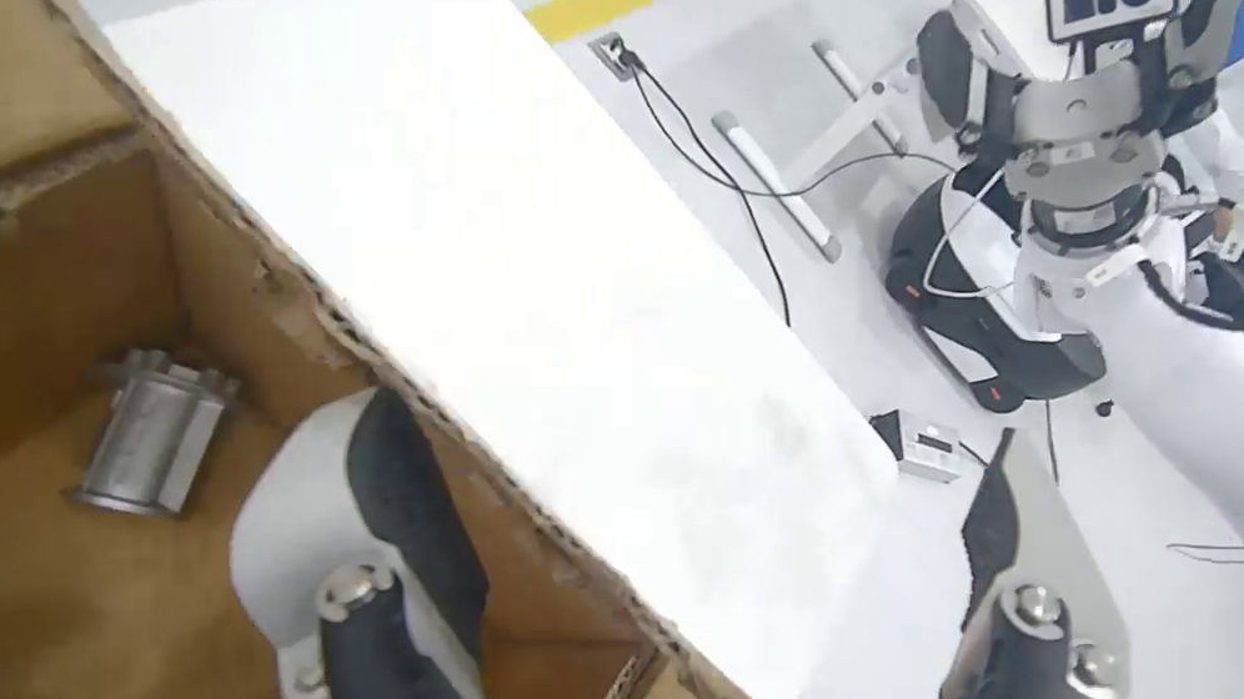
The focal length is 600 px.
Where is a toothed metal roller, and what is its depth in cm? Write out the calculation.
Location: (153, 437)
Opposite edges: (130, 513), (183, 365)
Size in pixels = √((183 - 130)² + (513 - 365)²) = 157 px
Actual size ≈ 6.1 cm
Distance = focal length · actual size / size in pixels = 600 · 6.1 / 157 = 23.3 cm
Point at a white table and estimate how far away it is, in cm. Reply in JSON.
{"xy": [455, 184], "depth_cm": 39.5}
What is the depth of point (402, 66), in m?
0.399
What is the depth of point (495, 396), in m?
0.368
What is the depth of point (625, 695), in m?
0.192
